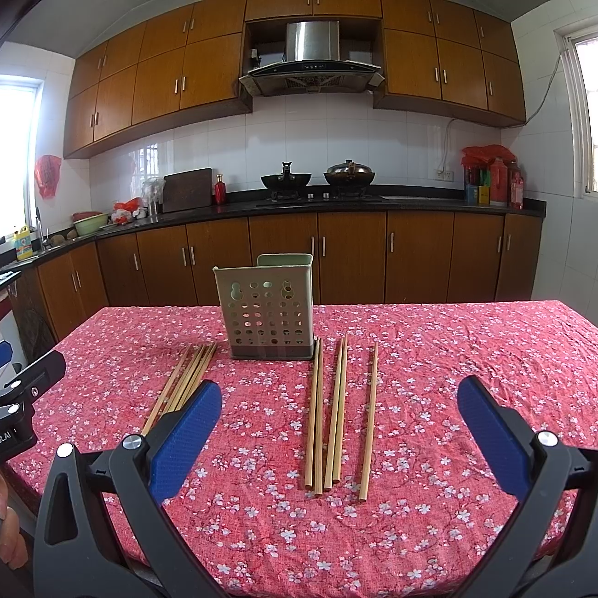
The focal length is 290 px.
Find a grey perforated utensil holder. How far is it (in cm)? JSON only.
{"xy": [267, 297], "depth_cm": 37.2}
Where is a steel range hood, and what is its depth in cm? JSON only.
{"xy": [313, 67], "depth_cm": 125.3}
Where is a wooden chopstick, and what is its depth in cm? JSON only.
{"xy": [372, 393], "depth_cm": 33.7}
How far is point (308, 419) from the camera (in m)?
0.295
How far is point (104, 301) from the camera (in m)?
1.485
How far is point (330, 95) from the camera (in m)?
1.699
